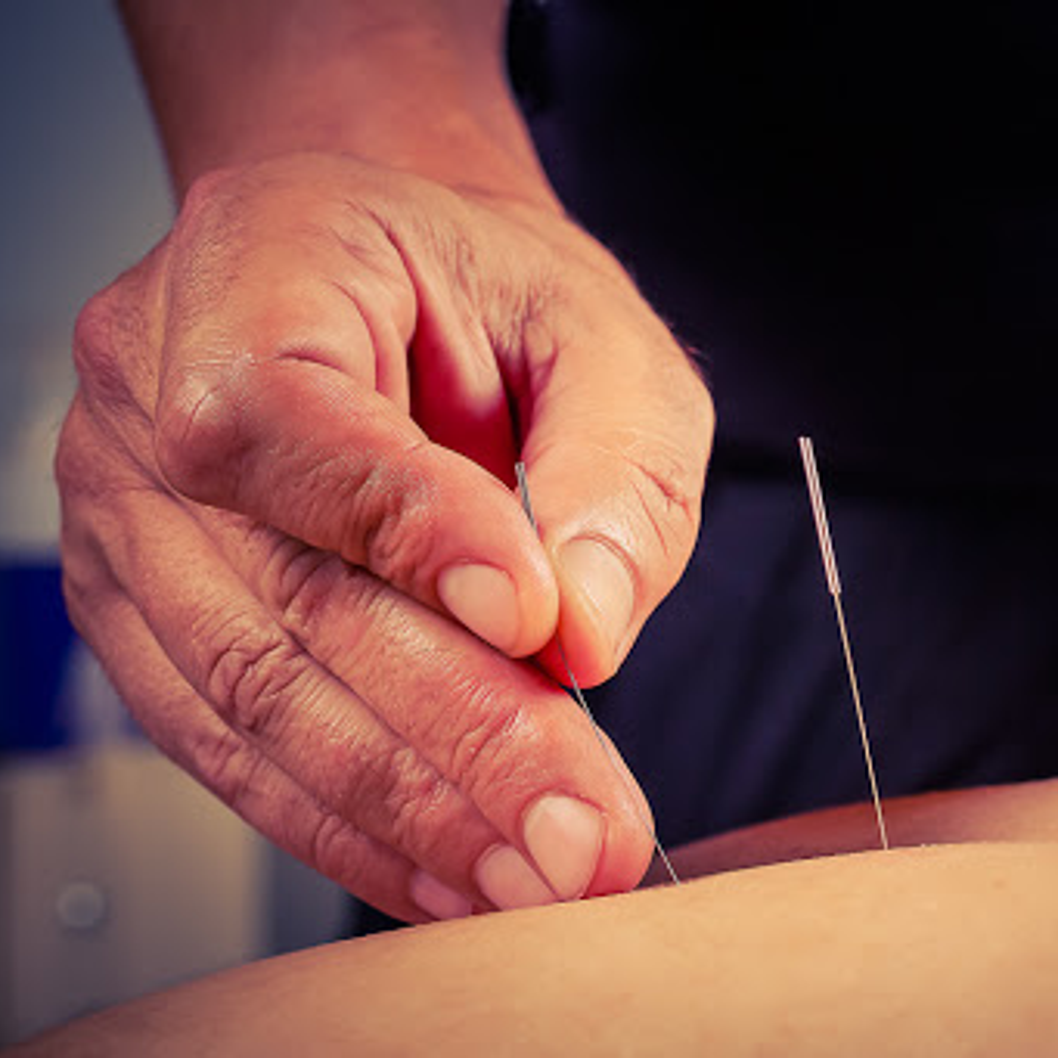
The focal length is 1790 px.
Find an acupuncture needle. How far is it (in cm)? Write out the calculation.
Position in the image: (584, 702)
Opposite edges: (516, 466), (674, 882)
Span in the image = sqrt((674 - 516)**2 + (882 - 466)**2) = 445 px
True span ~ 5.7 cm
Depth = focal length * true span / span in the image = 1790 * 5.7 / 445 = 22.9 cm
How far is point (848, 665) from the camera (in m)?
0.35
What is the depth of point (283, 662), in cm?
23.9
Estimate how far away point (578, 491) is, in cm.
23.7
